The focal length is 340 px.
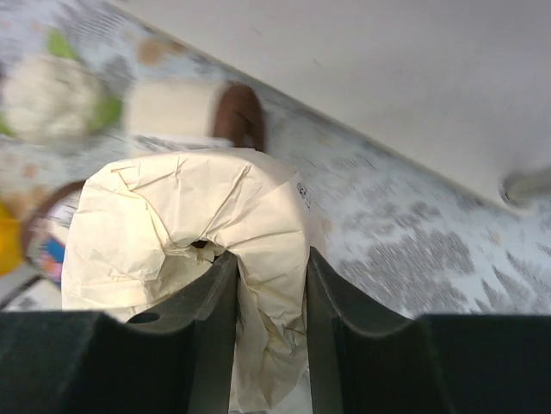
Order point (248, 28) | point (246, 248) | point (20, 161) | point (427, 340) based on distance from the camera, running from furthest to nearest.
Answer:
1. point (20, 161)
2. point (248, 28)
3. point (246, 248)
4. point (427, 340)

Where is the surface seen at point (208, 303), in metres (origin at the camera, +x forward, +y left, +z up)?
(0.084, 0.017, -0.023)

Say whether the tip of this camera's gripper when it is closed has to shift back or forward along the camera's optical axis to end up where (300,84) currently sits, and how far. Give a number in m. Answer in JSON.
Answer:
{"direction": "forward", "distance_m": 0.180}

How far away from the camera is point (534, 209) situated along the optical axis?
28.2 centimetres

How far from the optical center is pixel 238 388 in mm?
131

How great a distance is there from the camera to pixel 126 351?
38 mm

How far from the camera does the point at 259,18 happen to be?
0.34 m

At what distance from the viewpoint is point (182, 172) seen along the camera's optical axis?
131mm

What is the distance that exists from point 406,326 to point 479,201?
0.37 metres

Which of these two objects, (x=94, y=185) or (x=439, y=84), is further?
(x=439, y=84)

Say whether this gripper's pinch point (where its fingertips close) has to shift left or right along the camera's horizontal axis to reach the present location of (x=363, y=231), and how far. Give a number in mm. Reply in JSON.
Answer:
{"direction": "right", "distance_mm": 98}

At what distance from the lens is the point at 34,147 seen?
1.545ft

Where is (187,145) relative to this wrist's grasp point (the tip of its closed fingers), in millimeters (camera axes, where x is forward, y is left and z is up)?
(155, 78, 78)

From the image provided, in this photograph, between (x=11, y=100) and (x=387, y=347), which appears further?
(x=11, y=100)

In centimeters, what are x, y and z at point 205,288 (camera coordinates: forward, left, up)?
(9.5, 2.0, -2.2)

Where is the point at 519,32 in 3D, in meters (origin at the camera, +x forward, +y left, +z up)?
(0.291, -0.212, 0.155)

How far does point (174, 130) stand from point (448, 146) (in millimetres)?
246

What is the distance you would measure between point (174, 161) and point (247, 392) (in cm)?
9.4

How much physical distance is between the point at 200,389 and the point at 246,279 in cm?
6.2

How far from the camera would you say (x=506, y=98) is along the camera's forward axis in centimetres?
29.0

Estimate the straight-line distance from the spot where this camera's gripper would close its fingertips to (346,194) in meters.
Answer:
0.25

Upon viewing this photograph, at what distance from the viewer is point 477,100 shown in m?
0.29

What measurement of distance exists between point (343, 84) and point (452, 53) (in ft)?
0.33

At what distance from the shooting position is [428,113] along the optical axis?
0.30 metres

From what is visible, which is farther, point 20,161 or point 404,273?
point 20,161

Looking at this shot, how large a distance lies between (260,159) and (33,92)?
373 mm

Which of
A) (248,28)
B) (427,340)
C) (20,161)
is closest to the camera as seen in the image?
(427,340)
